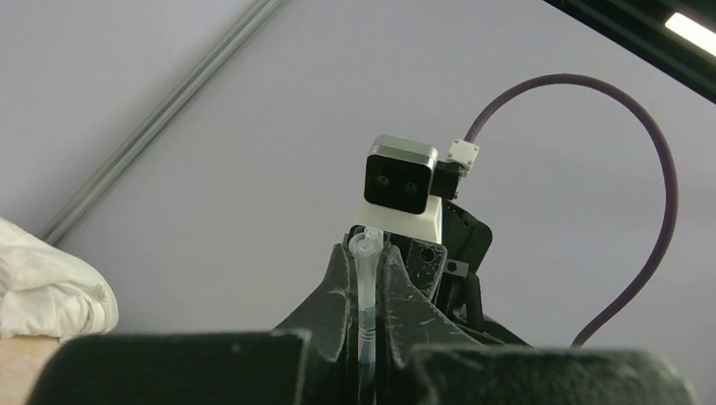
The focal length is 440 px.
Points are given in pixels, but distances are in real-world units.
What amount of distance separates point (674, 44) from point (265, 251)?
7.618 feet

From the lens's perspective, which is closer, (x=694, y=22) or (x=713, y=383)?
(x=713, y=383)

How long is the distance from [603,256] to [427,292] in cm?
57.3

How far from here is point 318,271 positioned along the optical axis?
759 millimetres

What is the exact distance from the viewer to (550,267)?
70.7 centimetres

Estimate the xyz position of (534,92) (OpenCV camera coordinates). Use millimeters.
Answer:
(311, -195, 763)

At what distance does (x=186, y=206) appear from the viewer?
2.675ft

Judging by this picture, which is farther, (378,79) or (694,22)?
(694,22)

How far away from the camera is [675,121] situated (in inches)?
28.18

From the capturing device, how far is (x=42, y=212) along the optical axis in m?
0.790

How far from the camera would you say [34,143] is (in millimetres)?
692

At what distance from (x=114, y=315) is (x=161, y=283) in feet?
0.380

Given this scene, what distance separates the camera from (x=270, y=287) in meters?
0.766

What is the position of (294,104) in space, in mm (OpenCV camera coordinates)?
(-119, -184, 825)

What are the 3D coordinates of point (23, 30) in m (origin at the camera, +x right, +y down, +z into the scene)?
(-0.436, -0.225, 0.575)

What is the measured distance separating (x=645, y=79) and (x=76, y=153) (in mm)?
993

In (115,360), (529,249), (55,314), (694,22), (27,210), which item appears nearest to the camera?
(115,360)

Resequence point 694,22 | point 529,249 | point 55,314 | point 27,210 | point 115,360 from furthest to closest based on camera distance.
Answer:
point 694,22 > point 27,210 > point 529,249 > point 55,314 > point 115,360

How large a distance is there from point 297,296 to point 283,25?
0.520 m

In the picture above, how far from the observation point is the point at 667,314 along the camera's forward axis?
0.669 metres

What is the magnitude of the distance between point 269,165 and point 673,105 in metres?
0.709

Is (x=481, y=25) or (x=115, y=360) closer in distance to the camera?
(x=115, y=360)

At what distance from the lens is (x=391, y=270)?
113 mm
